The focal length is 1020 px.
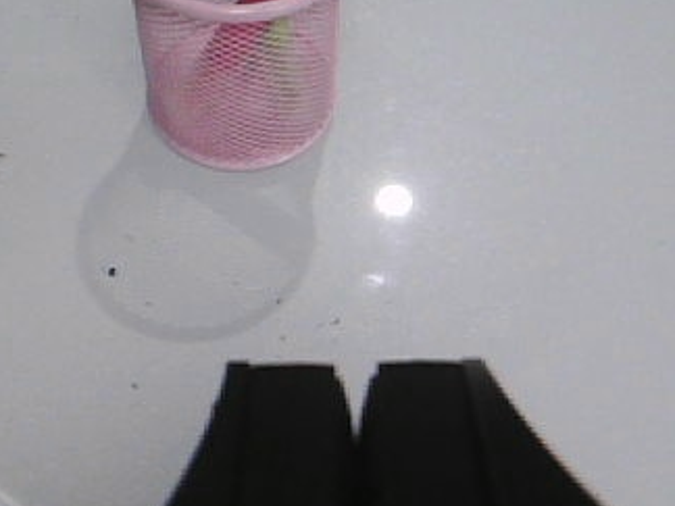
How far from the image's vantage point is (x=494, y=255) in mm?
407

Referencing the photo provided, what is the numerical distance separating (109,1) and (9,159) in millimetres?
95

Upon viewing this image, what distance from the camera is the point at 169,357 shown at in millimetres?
380

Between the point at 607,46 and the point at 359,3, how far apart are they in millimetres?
116

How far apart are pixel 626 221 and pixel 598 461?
4.01 inches

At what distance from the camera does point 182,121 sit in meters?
0.402

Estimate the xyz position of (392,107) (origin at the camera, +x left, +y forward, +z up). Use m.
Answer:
(-0.024, 0.441, 0.063)

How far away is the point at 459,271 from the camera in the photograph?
403 mm

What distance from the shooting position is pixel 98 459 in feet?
1.183

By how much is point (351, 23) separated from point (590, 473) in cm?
22.2

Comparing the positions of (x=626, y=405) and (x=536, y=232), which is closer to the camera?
(x=626, y=405)

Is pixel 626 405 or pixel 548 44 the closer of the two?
pixel 626 405

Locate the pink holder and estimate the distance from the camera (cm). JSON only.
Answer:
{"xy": [232, 13], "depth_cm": 33.3}

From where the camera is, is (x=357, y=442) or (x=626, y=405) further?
(x=626, y=405)

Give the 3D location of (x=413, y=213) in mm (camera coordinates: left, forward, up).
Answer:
(-31, 415, 16)

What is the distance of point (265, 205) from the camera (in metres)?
0.414

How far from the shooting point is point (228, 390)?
11.2 cm

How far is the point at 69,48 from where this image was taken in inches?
17.70
